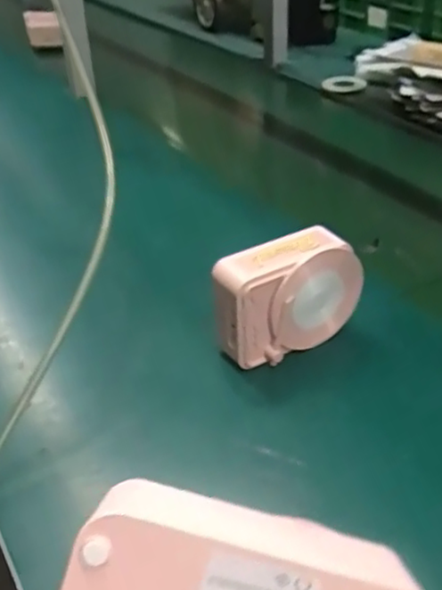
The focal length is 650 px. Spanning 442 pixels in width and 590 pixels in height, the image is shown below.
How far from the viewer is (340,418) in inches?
21.13

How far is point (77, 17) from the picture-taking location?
1176 mm

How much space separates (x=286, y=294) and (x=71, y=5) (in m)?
0.807

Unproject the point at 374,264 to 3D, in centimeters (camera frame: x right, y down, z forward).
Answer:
(17.9, -3.5, 75.1)

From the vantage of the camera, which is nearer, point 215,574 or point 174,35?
point 215,574

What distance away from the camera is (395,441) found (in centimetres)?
51.0

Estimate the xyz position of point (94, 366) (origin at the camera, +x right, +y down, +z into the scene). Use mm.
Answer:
(-125, 72, 653)

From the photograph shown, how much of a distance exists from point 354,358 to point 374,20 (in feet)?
6.147

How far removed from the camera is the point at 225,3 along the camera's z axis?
5.438 ft

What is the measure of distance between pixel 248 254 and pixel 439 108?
663 mm

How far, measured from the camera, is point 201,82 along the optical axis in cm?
150.4

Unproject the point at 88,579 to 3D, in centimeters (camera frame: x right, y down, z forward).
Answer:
(-4.4, 9.5, 21.2)

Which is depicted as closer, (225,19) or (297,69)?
(297,69)

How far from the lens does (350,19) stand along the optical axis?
7.181ft

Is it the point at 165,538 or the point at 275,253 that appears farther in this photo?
the point at 275,253

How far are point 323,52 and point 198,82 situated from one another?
0.300 m

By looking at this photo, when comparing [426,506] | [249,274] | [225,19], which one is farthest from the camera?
[225,19]

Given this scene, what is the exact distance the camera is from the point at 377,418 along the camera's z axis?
532 millimetres

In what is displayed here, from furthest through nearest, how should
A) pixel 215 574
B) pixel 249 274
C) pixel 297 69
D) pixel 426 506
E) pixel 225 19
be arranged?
pixel 225 19
pixel 297 69
pixel 249 274
pixel 426 506
pixel 215 574

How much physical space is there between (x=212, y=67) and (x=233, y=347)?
1103mm

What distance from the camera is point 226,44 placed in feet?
5.365

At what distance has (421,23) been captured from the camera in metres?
2.051

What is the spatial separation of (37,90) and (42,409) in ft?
3.145
